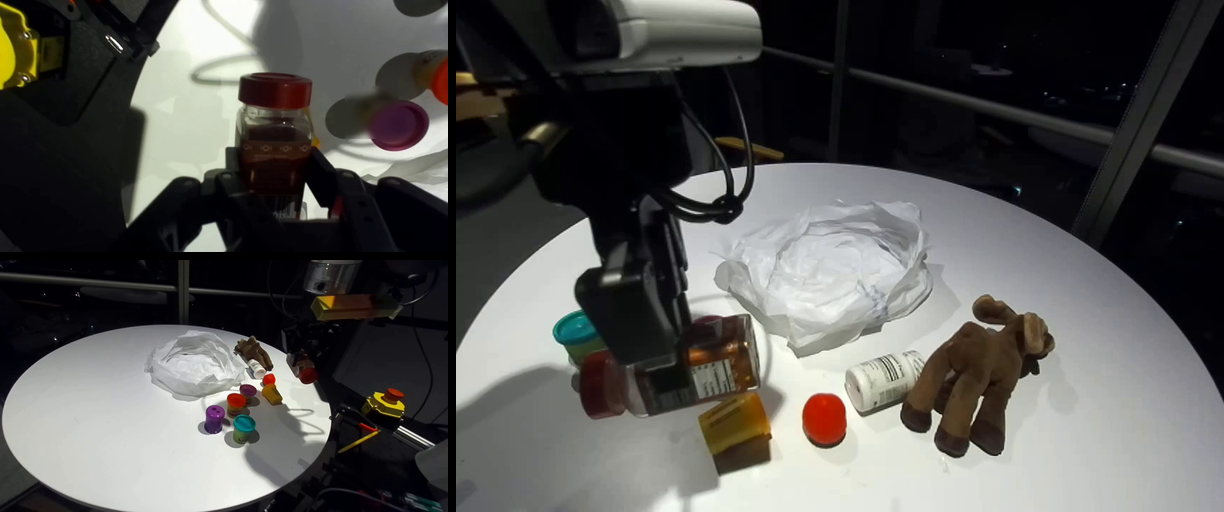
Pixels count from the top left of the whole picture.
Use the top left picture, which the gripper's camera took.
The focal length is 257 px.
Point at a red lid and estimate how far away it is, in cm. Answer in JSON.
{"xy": [275, 91], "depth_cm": 14.0}
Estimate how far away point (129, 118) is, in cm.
34.6
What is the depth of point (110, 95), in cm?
33.6
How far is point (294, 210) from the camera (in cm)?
15.8
